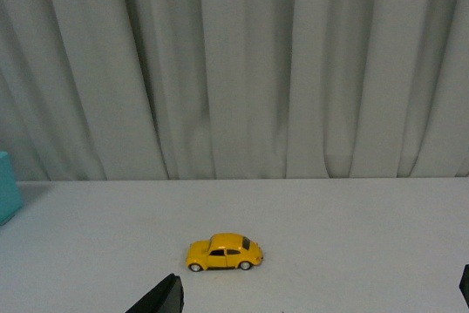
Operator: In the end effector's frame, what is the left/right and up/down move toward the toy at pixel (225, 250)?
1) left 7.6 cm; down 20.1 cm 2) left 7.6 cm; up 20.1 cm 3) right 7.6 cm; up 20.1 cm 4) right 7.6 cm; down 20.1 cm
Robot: 1)
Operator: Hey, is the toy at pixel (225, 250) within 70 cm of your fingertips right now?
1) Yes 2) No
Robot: 1)
